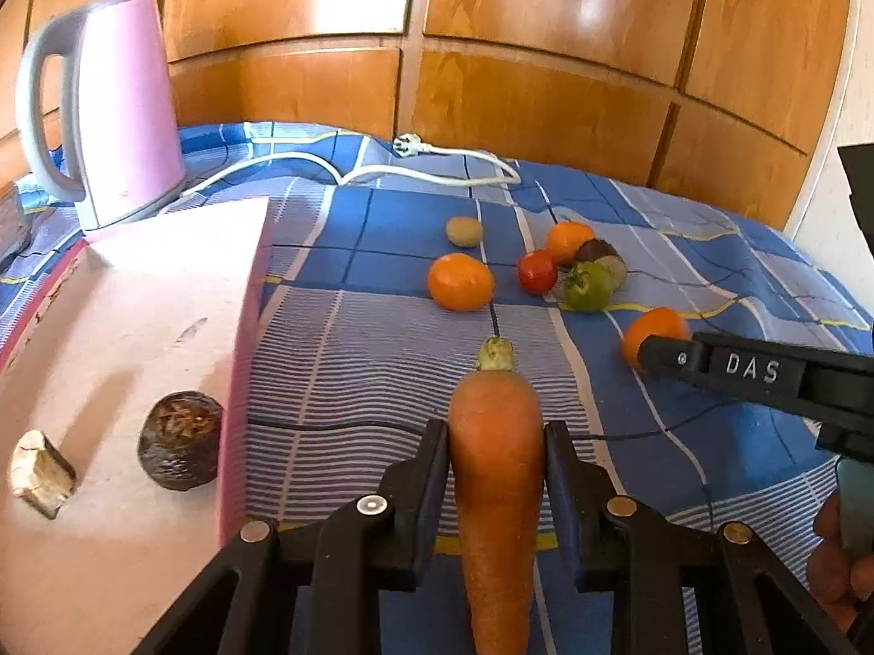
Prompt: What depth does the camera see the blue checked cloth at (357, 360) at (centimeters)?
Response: approx. 18cm

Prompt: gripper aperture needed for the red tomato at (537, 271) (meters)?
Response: approx. 0.03m

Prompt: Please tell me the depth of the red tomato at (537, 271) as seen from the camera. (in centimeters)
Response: approx. 25cm

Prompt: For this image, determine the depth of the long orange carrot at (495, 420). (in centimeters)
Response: approx. 11cm

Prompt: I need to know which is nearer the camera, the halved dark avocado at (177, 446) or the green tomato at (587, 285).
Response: the halved dark avocado

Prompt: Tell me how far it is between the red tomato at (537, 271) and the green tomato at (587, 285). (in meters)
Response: approx. 0.03m

